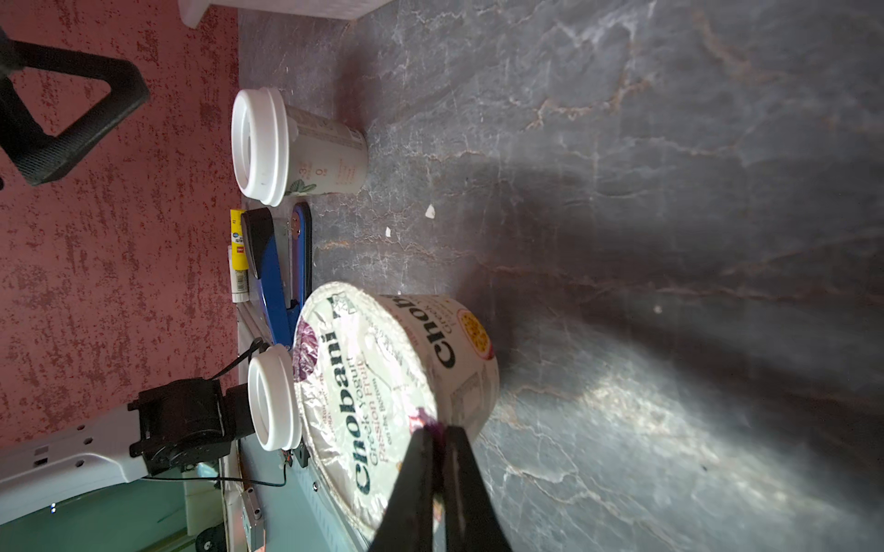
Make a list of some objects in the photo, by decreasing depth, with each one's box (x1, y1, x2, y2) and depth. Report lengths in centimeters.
1. yellow glue stick: [228, 246, 250, 303]; 55.2 cm
2. yellow glue stick: [231, 209, 248, 271]; 53.5 cm
3. blue stapler: [242, 202, 312, 349]; 33.8 cm
4. white paper cup: [231, 88, 368, 207]; 18.8 cm

